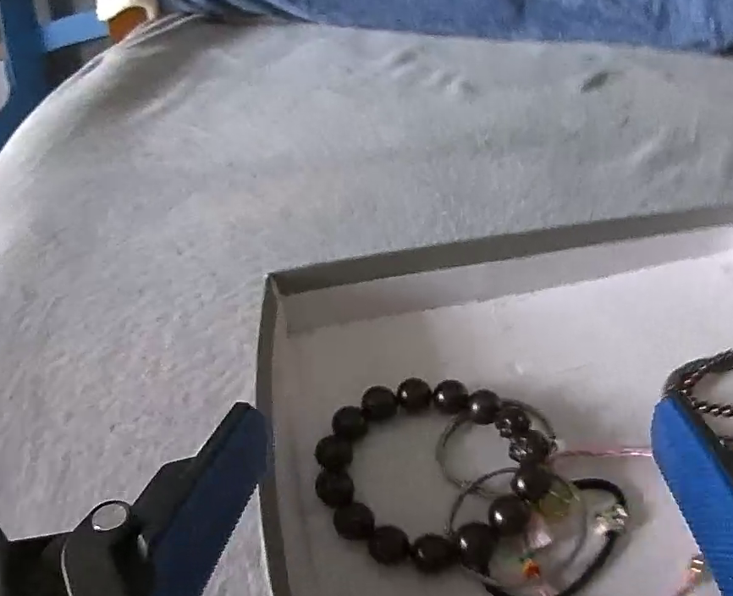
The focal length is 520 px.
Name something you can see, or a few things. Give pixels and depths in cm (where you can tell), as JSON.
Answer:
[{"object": "tray", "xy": [511, 256], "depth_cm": 24.3}, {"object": "black bracelet", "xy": [427, 467]}]

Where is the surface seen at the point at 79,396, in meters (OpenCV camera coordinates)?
(-0.142, 0.049, 0.224)

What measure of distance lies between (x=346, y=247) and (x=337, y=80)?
1.003 feet

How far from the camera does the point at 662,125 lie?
425mm

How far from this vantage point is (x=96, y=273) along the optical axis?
0.965 ft

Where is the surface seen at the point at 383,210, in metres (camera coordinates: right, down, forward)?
(0.010, -0.056, 0.334)

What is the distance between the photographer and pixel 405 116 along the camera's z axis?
44.4 cm

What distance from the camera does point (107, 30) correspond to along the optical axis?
75.6 cm

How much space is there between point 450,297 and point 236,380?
0.11 meters

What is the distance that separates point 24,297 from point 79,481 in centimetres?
14.3

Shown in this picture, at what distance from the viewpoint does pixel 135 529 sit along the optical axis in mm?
73

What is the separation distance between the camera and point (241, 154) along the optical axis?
1.336ft

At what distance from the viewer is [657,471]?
6.87 inches

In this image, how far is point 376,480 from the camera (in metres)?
0.19

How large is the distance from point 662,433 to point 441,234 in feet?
0.73

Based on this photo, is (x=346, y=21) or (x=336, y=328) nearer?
(x=336, y=328)

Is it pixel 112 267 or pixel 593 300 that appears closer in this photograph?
pixel 593 300

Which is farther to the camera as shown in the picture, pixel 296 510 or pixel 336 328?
pixel 336 328
